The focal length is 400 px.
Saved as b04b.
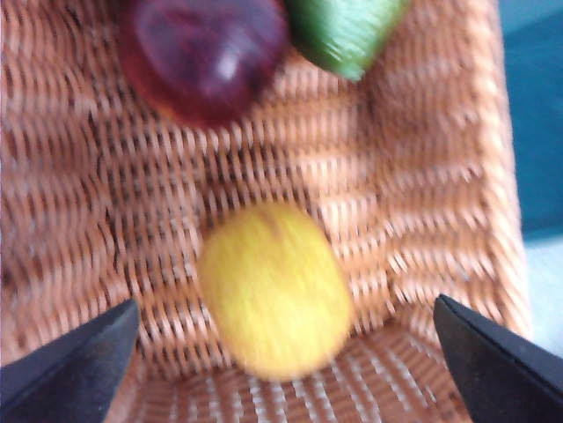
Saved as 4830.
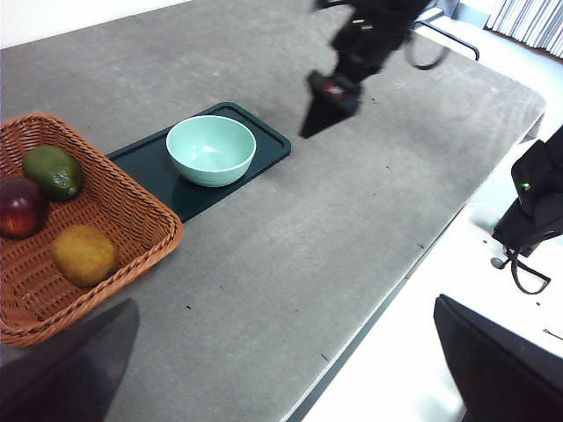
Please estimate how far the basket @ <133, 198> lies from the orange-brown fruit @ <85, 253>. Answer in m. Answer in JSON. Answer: {"result_m": 0.085}
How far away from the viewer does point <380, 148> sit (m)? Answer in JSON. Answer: {"result_m": 0.688}
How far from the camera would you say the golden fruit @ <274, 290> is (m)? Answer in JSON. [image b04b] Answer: {"result_m": 0.149}
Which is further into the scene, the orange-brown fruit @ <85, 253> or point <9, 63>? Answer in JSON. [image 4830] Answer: {"result": "point <9, 63>"}
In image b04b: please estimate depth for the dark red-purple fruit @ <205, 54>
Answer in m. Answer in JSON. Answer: {"result_m": 0.130}
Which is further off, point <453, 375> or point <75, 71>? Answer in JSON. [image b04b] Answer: {"result": "point <75, 71>"}
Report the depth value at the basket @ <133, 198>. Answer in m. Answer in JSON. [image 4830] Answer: {"result_m": 0.465}
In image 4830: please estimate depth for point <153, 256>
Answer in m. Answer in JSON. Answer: {"result_m": 0.411}
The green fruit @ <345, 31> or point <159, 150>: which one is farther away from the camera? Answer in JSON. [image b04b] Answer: {"result": "point <159, 150>"}
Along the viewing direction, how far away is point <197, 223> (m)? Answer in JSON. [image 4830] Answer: {"result_m": 0.524}
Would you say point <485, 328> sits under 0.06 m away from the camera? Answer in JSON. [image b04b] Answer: {"result": false}
